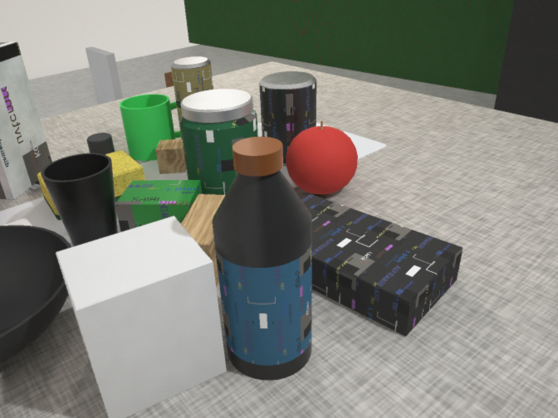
[request] How far back from the lens is the cup @ (83, 196), in millimetres? Roughly is fine. Leave out the unit.
[reply] 453
[request] Can you tell how far the cube @ (171, 157) is from the camera, in millimetres? Roughly is fine. Leave out the unit.
[reply] 636
[request] The can @ (287, 105) to pixel (140, 349), how far, in millimetres? Roughly is fine. Leave out the unit.
[reply] 391
[request] How far away from the viewer does the can @ (287, 105) sit, in millimetres? Roughly is fine. Leave out the unit.
[reply] 608
[request] Need the farther of pixel (140, 349) and pixel (506, 98) from the camera.
[reply] pixel (506, 98)
[request] Tell me the distance between the camera and pixel (135, 294). Measure in millimetres. Roughly is fine. Leave out the unit.
[reply] 280
[request] Distance from the cube @ (171, 157) to the cup @ (83, 196), in millimetres? Roughly is fine. Leave out the unit.
[reply] 197
[request] Pixel (100, 160) or pixel (56, 396), farther from camera?
[reply] pixel (100, 160)
